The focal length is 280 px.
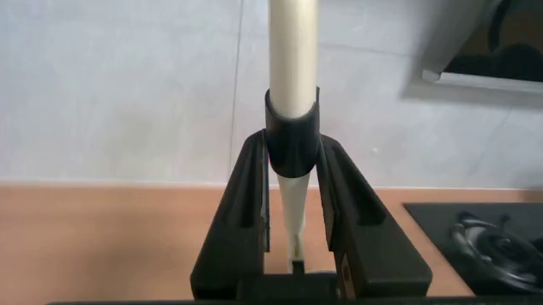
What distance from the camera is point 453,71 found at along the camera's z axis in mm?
633

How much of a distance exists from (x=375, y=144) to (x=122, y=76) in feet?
2.248

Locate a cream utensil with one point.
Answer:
[293, 49]

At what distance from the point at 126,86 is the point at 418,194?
0.908 metres

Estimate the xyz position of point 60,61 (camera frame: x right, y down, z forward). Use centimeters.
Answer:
(-44.4, -19.2, 58.4)

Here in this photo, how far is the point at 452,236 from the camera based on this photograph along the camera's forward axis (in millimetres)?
745

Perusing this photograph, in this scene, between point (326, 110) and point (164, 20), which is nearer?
point (164, 20)

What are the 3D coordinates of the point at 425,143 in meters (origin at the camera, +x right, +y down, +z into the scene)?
(0.474, -0.028, 0.858)

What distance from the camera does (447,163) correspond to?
0.928 meters

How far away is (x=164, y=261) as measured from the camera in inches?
21.09

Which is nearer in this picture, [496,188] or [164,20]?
[164,20]

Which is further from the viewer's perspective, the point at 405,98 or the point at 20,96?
the point at 405,98

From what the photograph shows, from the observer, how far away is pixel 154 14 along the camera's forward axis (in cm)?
56.5

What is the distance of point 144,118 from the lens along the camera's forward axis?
2.223 feet

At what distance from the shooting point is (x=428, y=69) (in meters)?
0.670

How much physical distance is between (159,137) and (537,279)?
985mm

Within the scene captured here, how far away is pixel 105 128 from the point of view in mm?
677

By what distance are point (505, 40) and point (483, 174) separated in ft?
1.850
